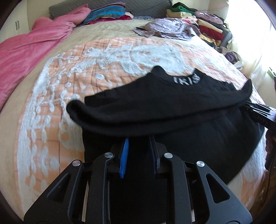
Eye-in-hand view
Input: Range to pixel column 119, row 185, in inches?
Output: 3.9
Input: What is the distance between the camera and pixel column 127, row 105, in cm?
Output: 13.8
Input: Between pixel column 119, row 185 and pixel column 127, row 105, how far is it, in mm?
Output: 101
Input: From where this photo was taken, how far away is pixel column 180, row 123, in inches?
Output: 5.5
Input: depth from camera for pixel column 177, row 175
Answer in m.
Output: 0.053
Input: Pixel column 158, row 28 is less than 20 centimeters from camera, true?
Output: no
